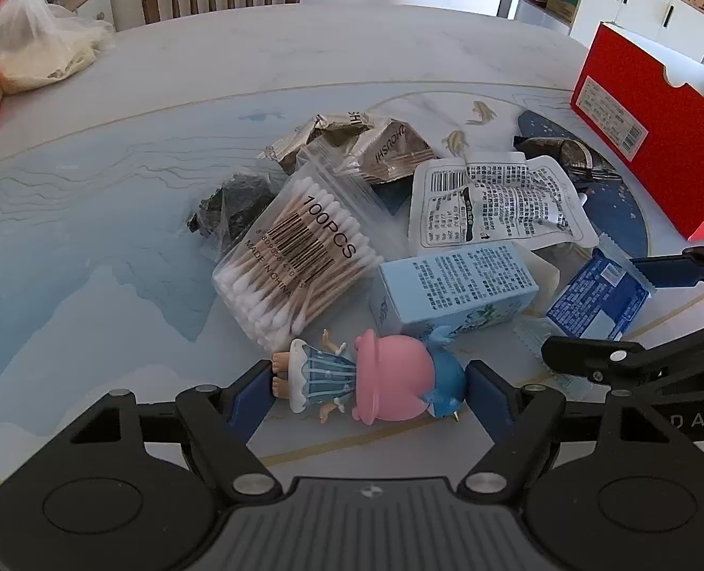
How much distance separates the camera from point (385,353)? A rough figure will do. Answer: That's 13 cm.
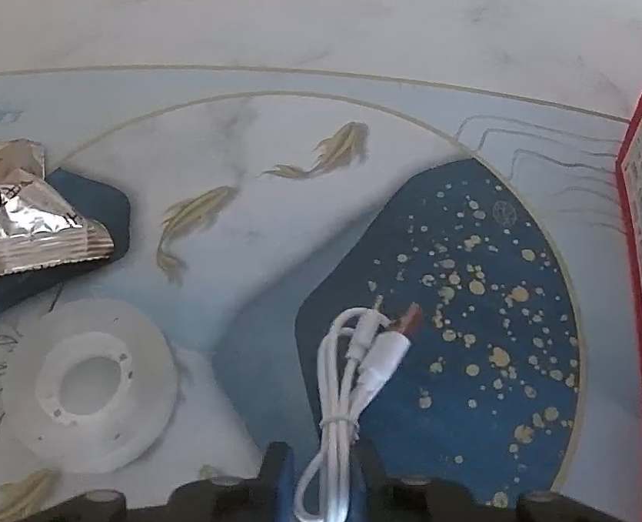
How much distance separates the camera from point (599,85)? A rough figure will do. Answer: That's 27 cm.
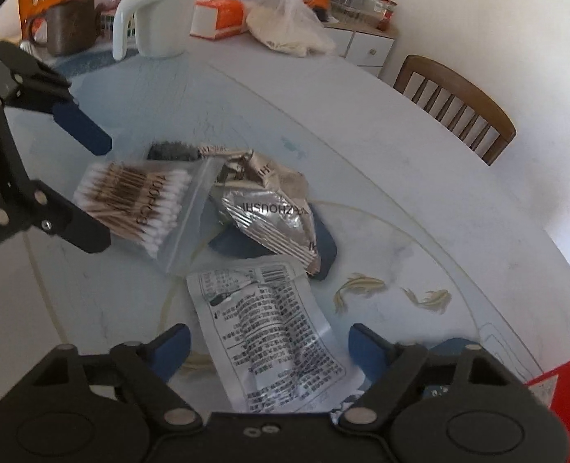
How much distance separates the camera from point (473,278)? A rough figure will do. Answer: That's 24 cm.
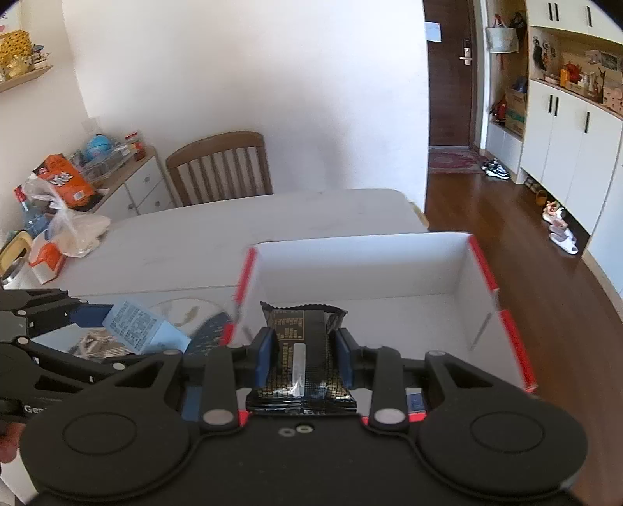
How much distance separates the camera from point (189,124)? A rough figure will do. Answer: That's 106 cm.
